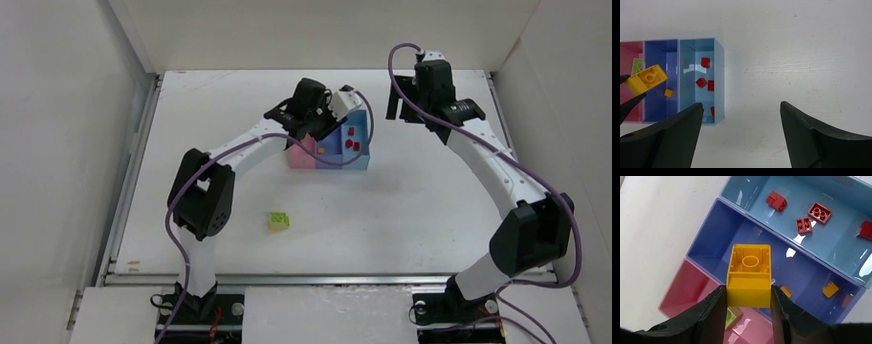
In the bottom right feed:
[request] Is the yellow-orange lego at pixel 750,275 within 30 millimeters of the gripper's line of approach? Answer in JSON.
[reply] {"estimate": true}
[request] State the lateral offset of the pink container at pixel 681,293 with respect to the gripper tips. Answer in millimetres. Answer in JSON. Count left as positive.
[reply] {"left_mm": 88}
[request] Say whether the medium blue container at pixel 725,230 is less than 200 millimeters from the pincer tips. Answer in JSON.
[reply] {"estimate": true}
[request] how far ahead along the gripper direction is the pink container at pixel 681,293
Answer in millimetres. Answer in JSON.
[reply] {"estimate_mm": 51}
